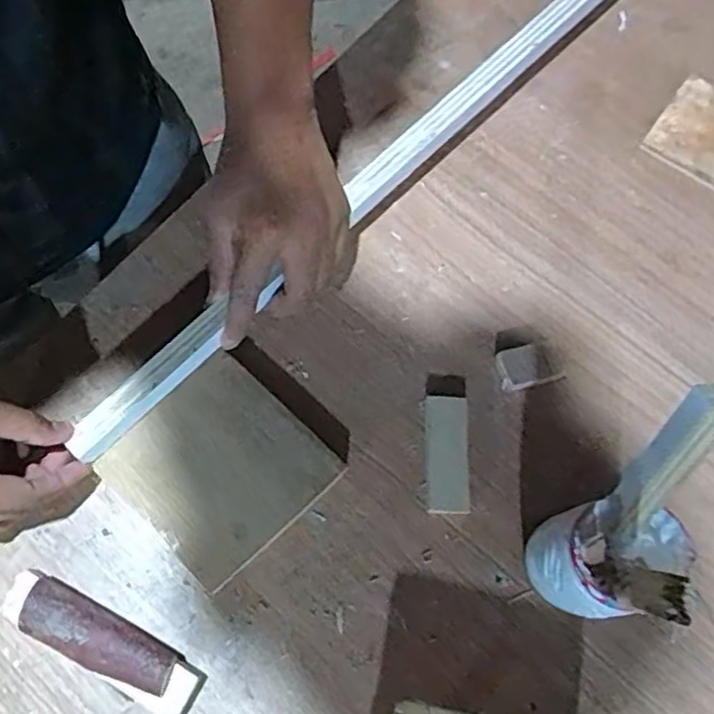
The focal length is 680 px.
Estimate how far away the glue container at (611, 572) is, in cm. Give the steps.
Edge pixels: (524, 559), (694, 559)
Physical size ≈ 9.8 cm
Size in the image = 694 - 524 = 170 px
Depth = focal length × physical size / size in the image = 680 × 9.8 / 170 = 39.2 cm
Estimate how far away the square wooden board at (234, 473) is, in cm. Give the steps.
Edge pixels: (156, 530), (288, 408)
Physical size ≈ 12.0 cm
Size in the image = √((288 - 156)² + (530 - 408)²) = 180 px
Depth = focal length × physical size / size in the image = 680 × 12.0 / 180 = 45.3 cm
